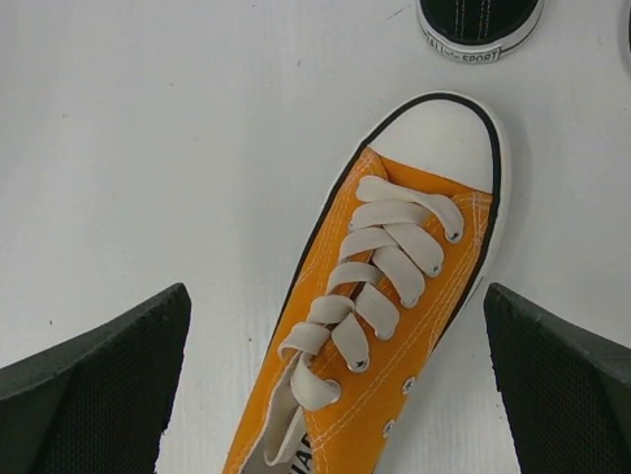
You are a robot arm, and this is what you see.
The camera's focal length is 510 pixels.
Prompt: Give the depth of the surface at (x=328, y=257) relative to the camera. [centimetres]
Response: 23.7 cm

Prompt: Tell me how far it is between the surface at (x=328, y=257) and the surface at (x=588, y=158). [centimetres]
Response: 13.7 cm

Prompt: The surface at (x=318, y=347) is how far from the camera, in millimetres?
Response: 200 mm

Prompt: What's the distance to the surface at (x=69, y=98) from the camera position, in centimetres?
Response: 35.1 cm

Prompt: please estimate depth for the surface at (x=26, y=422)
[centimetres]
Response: 7.5 cm

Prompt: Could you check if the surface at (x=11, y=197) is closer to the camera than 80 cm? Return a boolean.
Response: true

